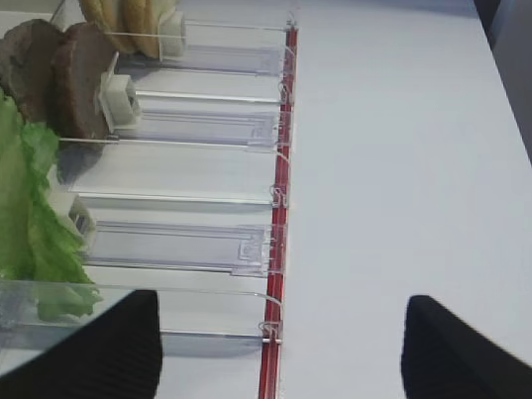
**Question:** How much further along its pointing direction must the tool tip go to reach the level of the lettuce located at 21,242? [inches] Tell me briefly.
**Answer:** Approximately 6 in.

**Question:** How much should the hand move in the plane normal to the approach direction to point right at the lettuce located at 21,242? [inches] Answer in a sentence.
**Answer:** Move the gripper 6 in to the left and 2 in down.

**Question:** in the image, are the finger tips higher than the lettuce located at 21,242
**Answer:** No.

